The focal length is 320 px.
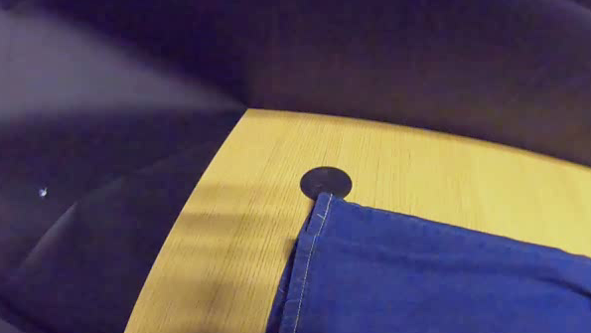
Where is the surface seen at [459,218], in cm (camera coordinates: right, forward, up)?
(17.9, 31.0, -6.0)

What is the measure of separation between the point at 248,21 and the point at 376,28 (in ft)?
0.428

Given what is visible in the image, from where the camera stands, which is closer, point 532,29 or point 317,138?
point 532,29

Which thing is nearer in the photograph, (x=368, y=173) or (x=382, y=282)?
(x=382, y=282)

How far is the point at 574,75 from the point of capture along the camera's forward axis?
234mm

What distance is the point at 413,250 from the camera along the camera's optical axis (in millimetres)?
274

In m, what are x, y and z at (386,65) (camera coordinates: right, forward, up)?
(0.095, 0.325, 0.130)

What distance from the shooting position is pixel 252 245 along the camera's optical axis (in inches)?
11.61

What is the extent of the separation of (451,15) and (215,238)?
0.333 meters

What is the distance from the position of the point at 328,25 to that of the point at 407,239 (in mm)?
255

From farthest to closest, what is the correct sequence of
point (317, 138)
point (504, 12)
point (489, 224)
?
point (317, 138), point (489, 224), point (504, 12)

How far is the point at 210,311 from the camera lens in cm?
24.3

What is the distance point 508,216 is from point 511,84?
0.579ft

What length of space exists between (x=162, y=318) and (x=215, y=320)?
2.05 inches

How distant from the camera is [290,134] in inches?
16.76

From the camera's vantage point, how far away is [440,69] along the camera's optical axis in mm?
306

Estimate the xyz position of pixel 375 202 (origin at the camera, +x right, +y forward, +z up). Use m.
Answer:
(0.086, 0.332, -0.043)

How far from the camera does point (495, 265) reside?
252mm

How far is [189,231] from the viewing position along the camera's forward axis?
312mm

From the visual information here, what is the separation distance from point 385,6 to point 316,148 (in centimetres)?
21.4

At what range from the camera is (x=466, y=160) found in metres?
0.379

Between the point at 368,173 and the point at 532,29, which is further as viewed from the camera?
the point at 368,173

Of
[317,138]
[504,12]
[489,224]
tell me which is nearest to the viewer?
[504,12]
